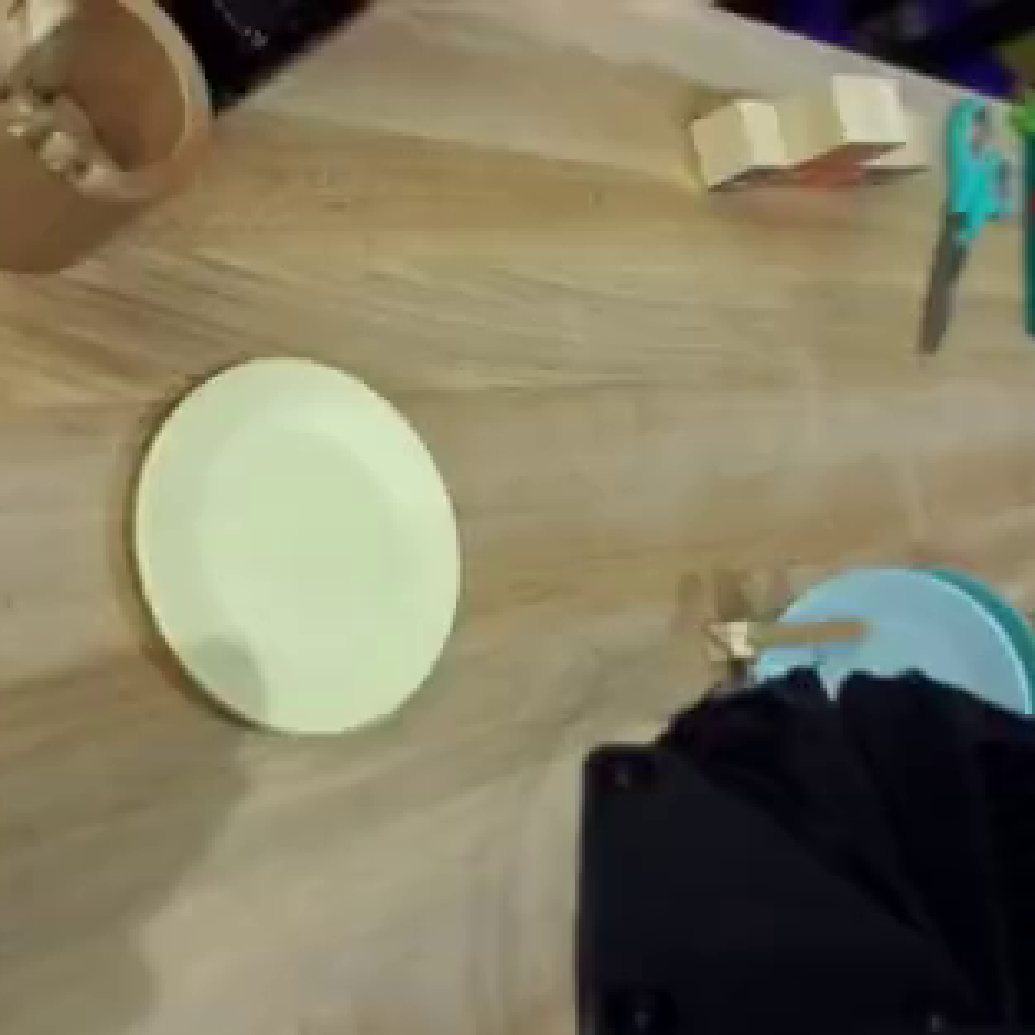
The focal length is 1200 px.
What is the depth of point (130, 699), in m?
0.328
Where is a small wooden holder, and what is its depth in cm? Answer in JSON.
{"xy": [44, 87], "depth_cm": 27.6}
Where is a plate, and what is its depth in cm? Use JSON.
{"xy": [292, 534], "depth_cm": 36.6}
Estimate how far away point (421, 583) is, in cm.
39.8
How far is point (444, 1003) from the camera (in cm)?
39.1
